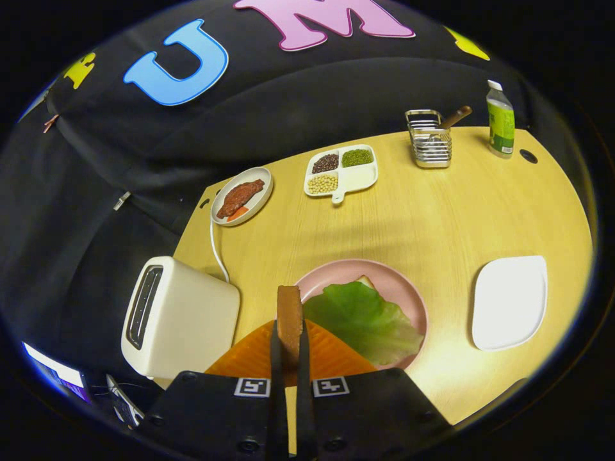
Input: How far away does the bread slice at <289, 314> sit from the point where this was shot? No need to be exact. Write numbers in words.
Output: thirteen centimetres
Input: What distance is there between the bread slice at <289, 314> and the spot at pixel <232, 342>? No need to be exact. Write numbers in words.
Output: twenty-six centimetres
Input: What's the as-the-crow-flies distance from the tabletop at <453, 211> to the pink plate at <415, 301>? No need to be exact. Write numbers in words.
Output: eighteen centimetres
Input: Estimate the distance between the camera and the tabletop at <453, 211>. No need to be exact. Write numbers in words.
Output: twenty-seven centimetres
Input: I need to know: is the spot at pixel <211, 331> nearer the camera than the pink plate at <415, 301> is? Answer yes or no.
Output: no
Input: is the spot at pixel <446, 150> closer than 16 centimetres to the camera
Answer yes or no.
Output: no
Input: From where this photo was taken, how far away is the spot at pixel <375, 141>? No need to be exact. Write numbers in words.
Output: forty-seven centimetres
